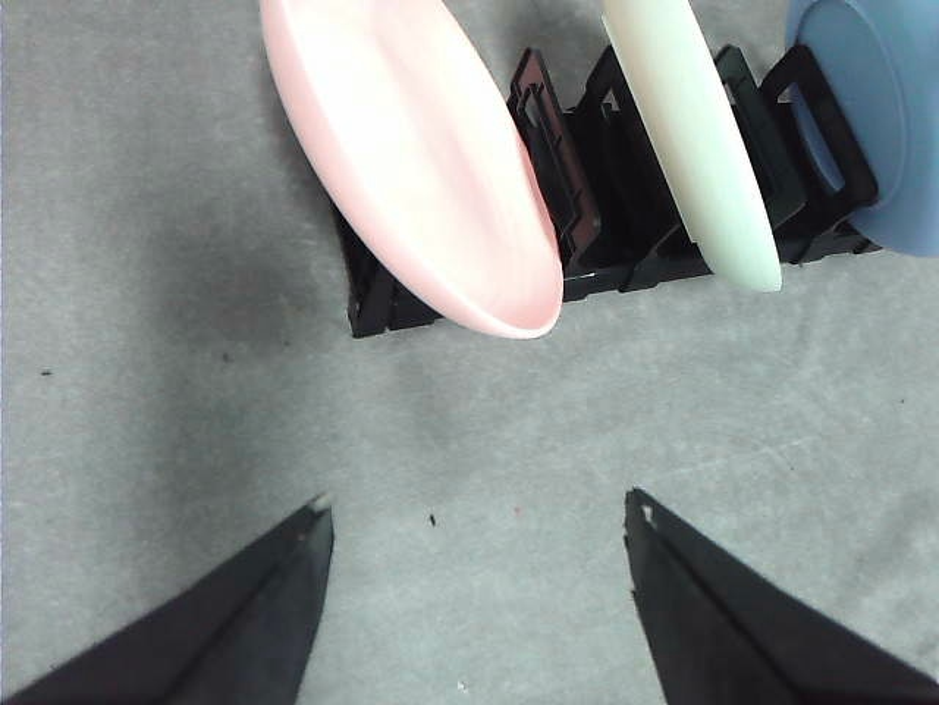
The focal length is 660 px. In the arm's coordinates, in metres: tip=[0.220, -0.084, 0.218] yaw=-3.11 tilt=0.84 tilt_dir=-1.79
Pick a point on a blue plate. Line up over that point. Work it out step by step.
Blue plate: pixel (875, 47)
Spot straight below the gripper: (365, 609)
Offset right in the picture ≈ 0.219 m
Offset up in the picture ≈ 0.255 m
Picture right, in the arm's axes = (cos(yaw), sin(yaw)) = (cos(-3.11), sin(-3.11)) = (-1.000, -0.032)
Picture up, in the arm's axes = (-sin(yaw), cos(yaw)) = (0.032, -1.000)
Move = offset right × picture right + offset up × picture up = 0.219 × (-1.000, -0.032) + 0.255 × (0.032, -1.000) = (-0.211, -0.262) m
New position = tip + move = (0.220, -0.084) + (-0.211, -0.262) = (0.009, -0.346) m
Length of the move = √((-0.211)² + (-0.262)²) = 0.336 m
Lined up before the move (within 0.02 m)? 0.336 ≥ 0.02, so no
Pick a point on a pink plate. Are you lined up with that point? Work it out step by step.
Pink plate: pixel (402, 124)
Spot straight below the gripper: (365, 609)
Offset right in the picture ≈ -0.010 m, after correcting for the viewing angle (in raw pixels, the point is right of the landing spot)
Offset up in the picture ≈ 0.177 m
Picture right, in the arm's axes = (cos(yaw), sin(yaw)) = (cos(-3.11), sin(-3.11)) = (-1.000, -0.032)
Picture up, in the arm's axes = (-sin(yaw), cos(yaw)) = (0.032, -1.000)
Move = offset right × picture right + offset up × picture up = -0.010 × (-1.000, -0.032) + 0.177 × (0.032, -1.000) = (0.016, -0.177) m
New position = tip + move = (0.220, -0.084) + (0.016, -0.177) = (0.236, -0.261) m
Length of the move = √(0.016² + (-0.177)²) = 0.178 m
Lined up (within 0.02 m)? 0.178 ≥ 0.02, so no
